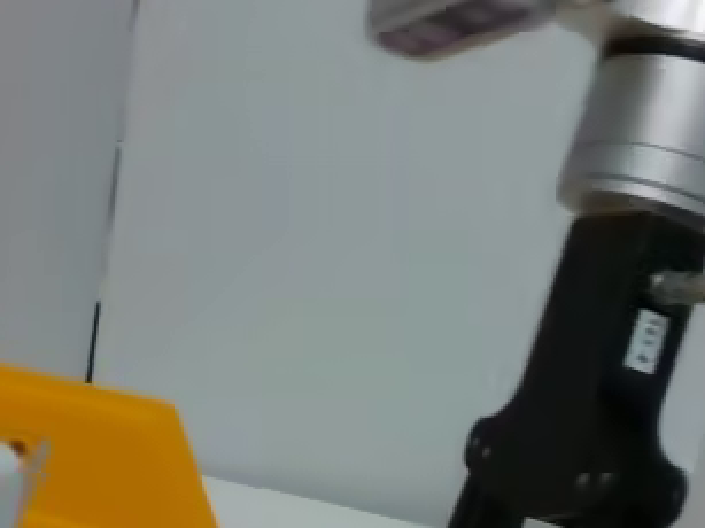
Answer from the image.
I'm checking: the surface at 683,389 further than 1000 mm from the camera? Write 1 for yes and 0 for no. 0
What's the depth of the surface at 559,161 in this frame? 870 mm
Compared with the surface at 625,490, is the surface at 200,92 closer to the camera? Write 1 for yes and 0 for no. 0
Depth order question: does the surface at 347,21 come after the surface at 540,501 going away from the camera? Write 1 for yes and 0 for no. 1
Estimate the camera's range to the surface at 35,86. 811 mm
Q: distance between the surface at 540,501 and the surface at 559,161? 444 mm
